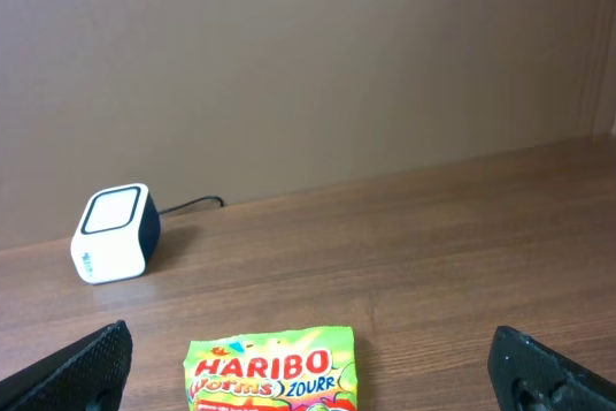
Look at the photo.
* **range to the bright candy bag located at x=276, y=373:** 0.281 m.
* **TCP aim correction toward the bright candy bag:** Left by 0.027 m, down by 0.161 m.
